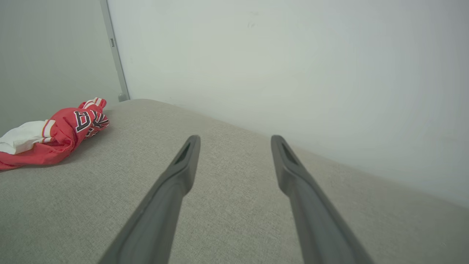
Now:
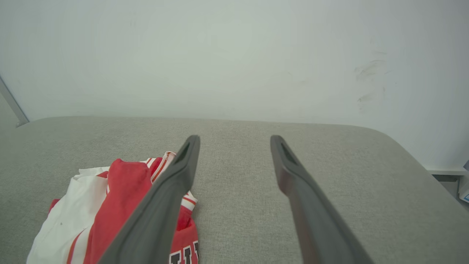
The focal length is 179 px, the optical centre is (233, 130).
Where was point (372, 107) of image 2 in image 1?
out of view
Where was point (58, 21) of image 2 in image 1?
[180, 12]
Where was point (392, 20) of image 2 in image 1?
out of view
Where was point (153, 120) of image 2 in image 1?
[246, 135]
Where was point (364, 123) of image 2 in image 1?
out of view
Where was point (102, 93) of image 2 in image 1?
[197, 88]
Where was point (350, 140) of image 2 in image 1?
out of view
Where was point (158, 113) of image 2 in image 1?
[243, 122]
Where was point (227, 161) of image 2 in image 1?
hidden
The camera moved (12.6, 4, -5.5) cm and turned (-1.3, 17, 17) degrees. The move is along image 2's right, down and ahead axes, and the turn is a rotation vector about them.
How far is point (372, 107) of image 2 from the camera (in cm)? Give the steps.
In image 1: out of view, so can't triangulate
Depth by eye: about 59.9 cm
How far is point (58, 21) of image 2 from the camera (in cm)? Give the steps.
In image 1: (180, 12)
Lens distortion: too large to triangulate
Depth by eye: about 56.6 cm
